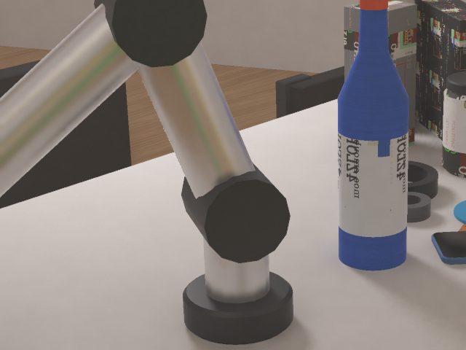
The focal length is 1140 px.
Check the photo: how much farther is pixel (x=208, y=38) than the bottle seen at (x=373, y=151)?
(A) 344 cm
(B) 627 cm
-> (A) 344 cm
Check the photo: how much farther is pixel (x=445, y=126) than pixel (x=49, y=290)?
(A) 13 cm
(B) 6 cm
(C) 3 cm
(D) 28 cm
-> (D) 28 cm
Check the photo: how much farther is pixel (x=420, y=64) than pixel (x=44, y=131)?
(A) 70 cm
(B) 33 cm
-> (A) 70 cm
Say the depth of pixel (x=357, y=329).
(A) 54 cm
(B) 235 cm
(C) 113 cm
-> (C) 113 cm
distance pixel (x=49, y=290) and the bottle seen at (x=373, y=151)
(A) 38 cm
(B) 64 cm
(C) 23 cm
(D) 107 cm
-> (A) 38 cm
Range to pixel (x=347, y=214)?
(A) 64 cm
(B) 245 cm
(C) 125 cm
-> (C) 125 cm
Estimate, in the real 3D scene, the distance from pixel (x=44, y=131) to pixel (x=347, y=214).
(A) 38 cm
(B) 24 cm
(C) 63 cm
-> (A) 38 cm
